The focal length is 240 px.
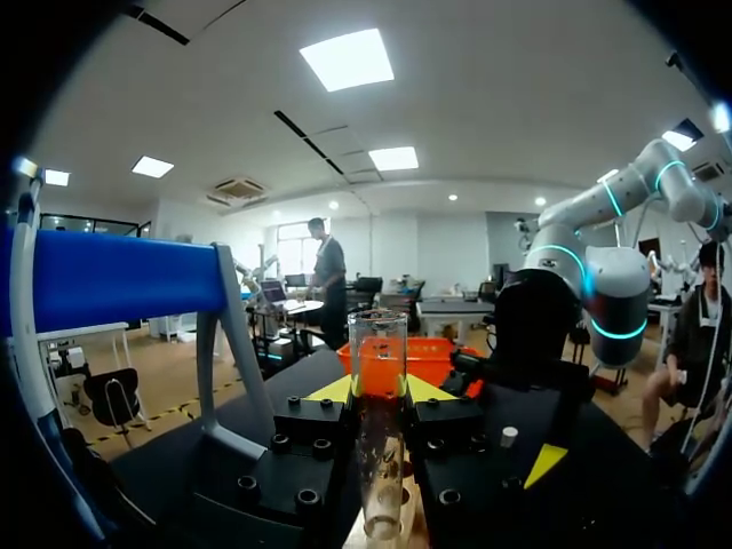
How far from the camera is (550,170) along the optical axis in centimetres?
270.9

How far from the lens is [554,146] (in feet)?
6.84

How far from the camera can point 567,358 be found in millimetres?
2318

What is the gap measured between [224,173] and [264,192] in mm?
1083

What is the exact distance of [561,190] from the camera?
312.2 centimetres

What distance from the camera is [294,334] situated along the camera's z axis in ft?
8.40

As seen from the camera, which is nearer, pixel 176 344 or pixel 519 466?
pixel 519 466

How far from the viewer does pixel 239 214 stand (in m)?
4.62

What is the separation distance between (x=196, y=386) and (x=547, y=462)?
259.6 centimetres

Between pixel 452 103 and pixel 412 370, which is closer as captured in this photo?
pixel 412 370

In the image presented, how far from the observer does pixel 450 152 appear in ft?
9.06

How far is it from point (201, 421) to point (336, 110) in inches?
100.16

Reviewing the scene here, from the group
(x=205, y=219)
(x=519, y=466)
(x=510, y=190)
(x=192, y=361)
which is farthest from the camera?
(x=205, y=219)

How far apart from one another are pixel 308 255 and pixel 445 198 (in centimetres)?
342.6

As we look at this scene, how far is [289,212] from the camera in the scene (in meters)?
4.92

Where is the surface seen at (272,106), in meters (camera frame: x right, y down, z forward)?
(-1.003, -1.711, 1.683)

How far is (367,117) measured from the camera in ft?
6.76

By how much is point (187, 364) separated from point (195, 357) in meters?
0.27

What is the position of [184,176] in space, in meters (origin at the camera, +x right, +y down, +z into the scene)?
(-2.935, -1.668, 2.527)

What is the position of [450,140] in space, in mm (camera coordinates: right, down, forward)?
(867, -1766, 2459)

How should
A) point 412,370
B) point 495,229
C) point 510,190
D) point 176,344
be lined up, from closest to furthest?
point 412,370
point 176,344
point 510,190
point 495,229

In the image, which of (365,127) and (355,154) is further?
(355,154)

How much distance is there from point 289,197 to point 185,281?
4483 mm
